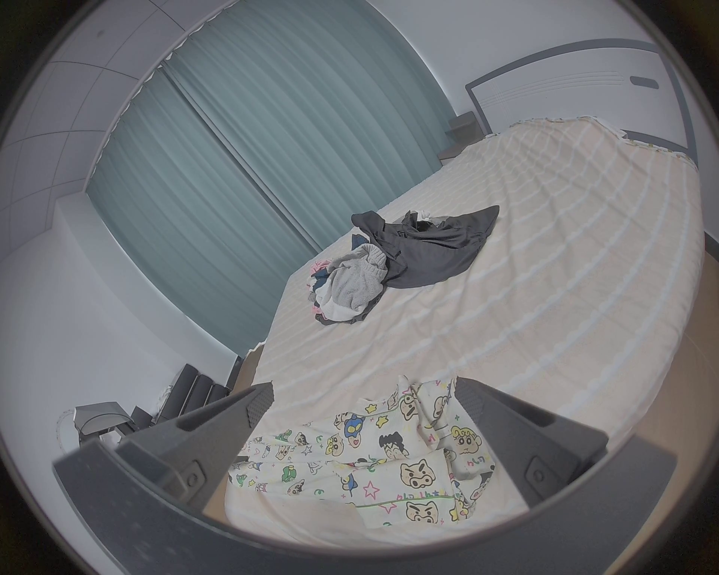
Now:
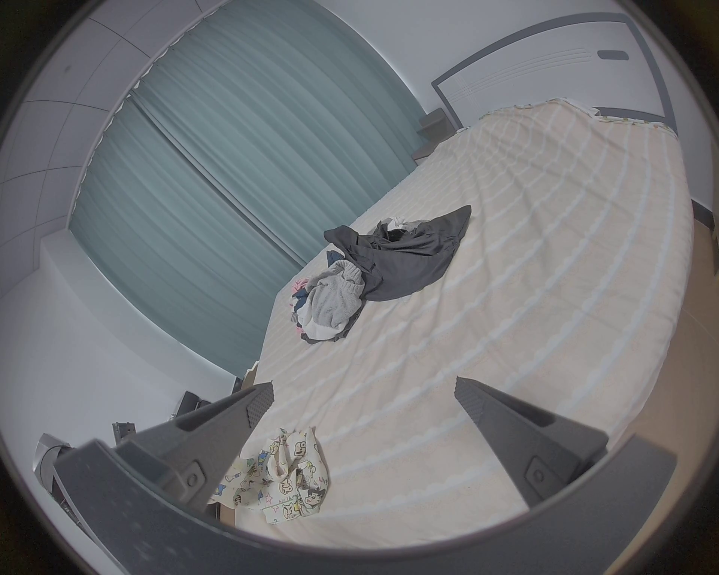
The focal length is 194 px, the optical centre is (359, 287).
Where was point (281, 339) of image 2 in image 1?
[292, 319]
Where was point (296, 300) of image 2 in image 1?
[314, 280]
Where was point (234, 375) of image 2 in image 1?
[235, 354]
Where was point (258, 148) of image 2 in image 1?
[287, 130]
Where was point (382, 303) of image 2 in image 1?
[404, 290]
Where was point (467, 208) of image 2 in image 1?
[496, 208]
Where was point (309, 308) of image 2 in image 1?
[329, 288]
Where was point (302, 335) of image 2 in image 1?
[317, 315]
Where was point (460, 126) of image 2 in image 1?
[489, 131]
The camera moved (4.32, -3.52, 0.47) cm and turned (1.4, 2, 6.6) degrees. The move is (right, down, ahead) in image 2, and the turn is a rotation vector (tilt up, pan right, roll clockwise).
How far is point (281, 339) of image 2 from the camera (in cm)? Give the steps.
Same point in image 1: (292, 319)
Lens distortion: small
Corrected for the turn = (292, 319) rotated by (-1.4, -2, -6.6) degrees = (288, 332)
Shift in x = 288 - 281 = 7 px, too small to triangulate
Depth by eye ~ 85.4 cm
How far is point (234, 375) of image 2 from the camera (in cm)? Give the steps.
Same point in image 1: (235, 354)
Lens distortion: too large to triangulate
Depth by eye ~ 199.7 cm
